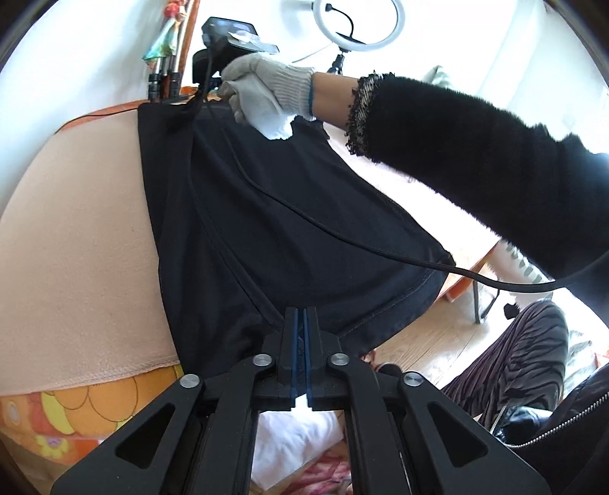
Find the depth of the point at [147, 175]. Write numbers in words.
Twenty-one centimetres
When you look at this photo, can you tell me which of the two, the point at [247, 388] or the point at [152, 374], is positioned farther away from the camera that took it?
The point at [152, 374]
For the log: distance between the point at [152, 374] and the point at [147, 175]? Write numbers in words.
Twenty centimetres
